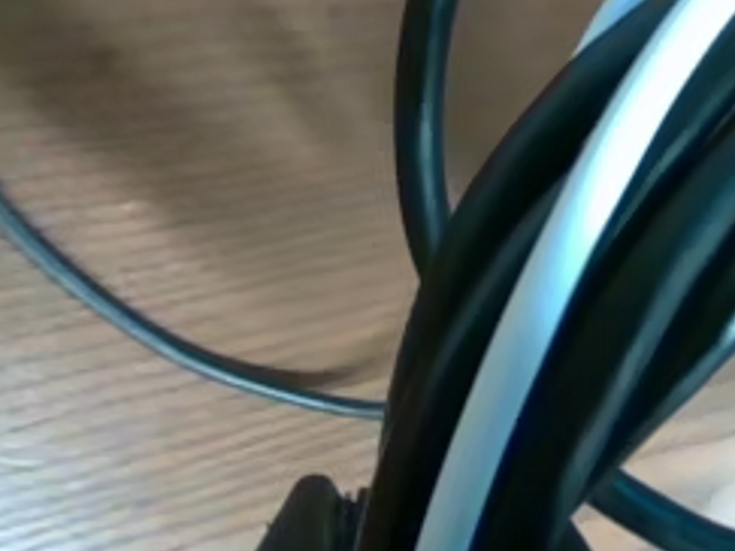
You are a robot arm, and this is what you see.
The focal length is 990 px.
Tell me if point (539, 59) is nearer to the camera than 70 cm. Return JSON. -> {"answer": true}
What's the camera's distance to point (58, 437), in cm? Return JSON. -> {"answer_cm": 22.6}
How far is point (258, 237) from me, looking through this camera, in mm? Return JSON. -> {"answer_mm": 247}
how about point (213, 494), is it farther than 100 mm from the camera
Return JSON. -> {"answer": true}
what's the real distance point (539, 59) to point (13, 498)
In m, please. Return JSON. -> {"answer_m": 0.185}
